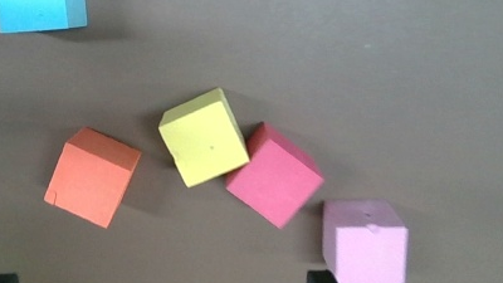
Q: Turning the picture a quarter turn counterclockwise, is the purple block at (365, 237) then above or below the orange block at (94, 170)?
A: above
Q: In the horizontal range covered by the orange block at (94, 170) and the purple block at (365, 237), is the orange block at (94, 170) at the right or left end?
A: left
